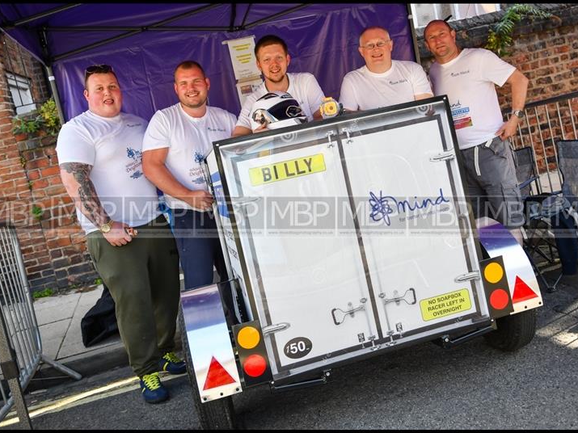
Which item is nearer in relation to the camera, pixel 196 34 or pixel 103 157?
pixel 103 157

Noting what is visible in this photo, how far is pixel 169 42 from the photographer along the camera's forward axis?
18.6ft

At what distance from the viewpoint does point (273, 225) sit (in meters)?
3.12

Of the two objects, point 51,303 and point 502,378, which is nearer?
point 502,378

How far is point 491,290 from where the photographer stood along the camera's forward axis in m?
3.35

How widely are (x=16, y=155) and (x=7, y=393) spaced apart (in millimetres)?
3581

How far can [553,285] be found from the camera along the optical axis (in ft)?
15.7

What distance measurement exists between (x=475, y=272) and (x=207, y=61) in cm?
367

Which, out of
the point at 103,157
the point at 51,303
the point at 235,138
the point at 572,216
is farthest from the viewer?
the point at 51,303

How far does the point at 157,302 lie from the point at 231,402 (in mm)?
1344

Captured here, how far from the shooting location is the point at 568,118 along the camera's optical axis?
8152 millimetres

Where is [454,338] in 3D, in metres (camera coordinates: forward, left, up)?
(3.45, -1.01, -0.74)

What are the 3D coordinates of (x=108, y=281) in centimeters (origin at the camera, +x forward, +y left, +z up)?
(397, 125, -45)

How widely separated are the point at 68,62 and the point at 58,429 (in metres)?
3.29

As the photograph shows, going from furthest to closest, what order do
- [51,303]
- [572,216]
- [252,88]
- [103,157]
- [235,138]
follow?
[51,303] > [252,88] > [572,216] > [103,157] > [235,138]

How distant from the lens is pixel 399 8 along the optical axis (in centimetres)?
606

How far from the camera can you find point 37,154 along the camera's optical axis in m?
7.22

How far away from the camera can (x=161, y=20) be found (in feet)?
17.7

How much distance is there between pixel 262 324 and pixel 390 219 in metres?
0.93

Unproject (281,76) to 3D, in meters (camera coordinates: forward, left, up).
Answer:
(4.21, 0.05, 1.04)

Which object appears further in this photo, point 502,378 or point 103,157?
point 103,157

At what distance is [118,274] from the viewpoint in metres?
3.95

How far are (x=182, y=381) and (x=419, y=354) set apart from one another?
1764 millimetres
